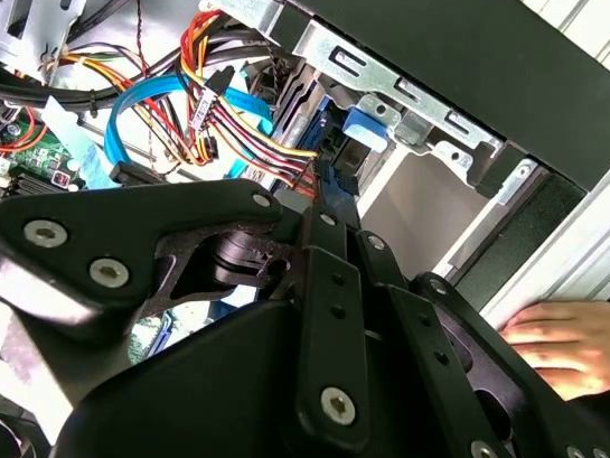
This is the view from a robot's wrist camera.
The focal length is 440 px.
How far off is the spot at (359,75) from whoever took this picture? 5.7 inches or so.
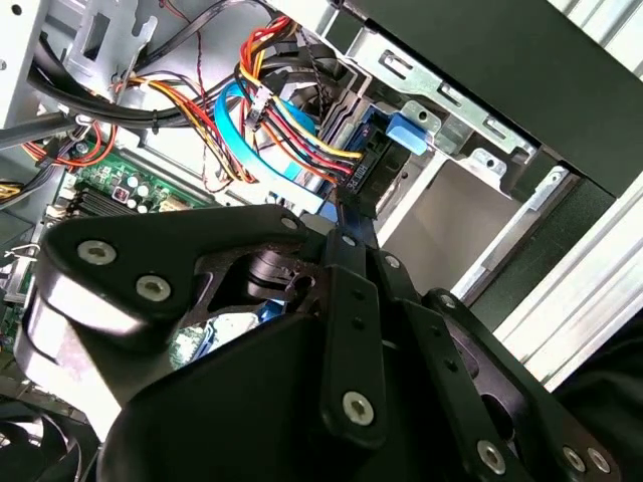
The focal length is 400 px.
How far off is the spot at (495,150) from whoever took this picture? 6.4 inches or so.
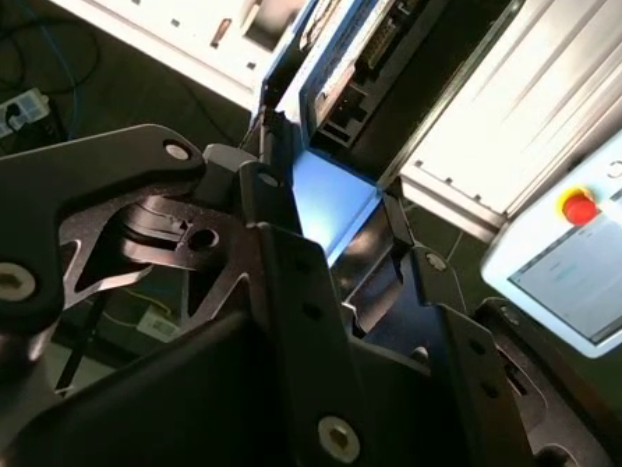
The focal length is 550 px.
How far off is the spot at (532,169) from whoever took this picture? 23.0 inches or so.
